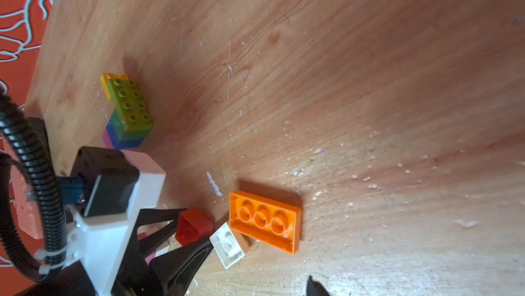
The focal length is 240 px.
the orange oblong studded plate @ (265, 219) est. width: 0.036m.
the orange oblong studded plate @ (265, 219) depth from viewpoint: 0.193m.
